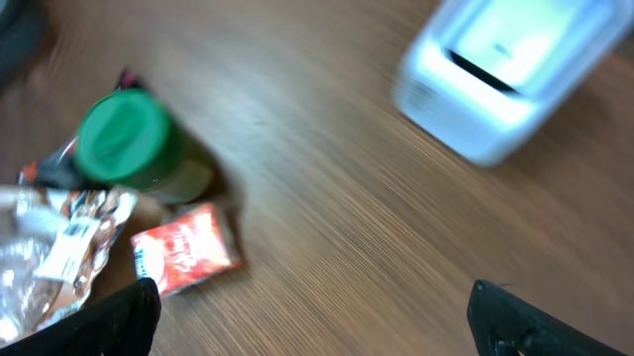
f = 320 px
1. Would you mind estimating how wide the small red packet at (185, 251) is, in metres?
About 0.052 metres across.
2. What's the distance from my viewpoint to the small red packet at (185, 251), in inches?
Looks like 9.8 inches.
